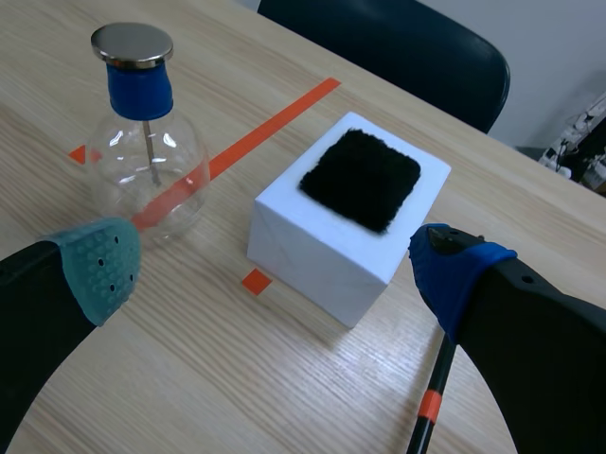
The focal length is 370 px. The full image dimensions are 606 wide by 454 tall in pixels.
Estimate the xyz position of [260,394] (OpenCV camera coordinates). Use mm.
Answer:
(-35, 122, 265)

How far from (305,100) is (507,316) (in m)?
0.447

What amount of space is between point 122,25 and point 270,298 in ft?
0.727

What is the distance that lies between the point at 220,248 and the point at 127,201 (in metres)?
0.088

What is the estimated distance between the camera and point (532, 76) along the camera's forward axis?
1420mm

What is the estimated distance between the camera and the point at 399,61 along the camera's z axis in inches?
22.99

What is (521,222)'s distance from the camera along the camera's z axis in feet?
1.413

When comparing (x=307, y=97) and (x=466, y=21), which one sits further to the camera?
(x=466, y=21)

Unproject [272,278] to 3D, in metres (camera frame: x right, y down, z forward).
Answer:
(-0.032, 0.046, 0.322)

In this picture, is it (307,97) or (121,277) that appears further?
(307,97)

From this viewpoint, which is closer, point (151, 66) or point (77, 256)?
point (77, 256)

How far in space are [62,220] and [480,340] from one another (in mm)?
338

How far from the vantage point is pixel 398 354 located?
0.996 ft

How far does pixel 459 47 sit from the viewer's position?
21.60 inches

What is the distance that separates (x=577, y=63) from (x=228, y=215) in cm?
159.4

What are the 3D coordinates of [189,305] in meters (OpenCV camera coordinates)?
(-0.095, 0.063, 0.293)

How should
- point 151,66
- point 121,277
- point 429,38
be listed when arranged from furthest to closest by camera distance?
point 429,38, point 151,66, point 121,277

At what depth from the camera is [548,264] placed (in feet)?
1.310

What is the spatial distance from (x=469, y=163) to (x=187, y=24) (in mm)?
446

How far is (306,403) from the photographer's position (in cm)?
26.7

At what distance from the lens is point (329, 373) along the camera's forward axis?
28.4cm

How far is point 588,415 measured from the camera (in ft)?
0.203

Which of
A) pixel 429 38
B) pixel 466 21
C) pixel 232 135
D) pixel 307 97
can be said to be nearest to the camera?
pixel 232 135
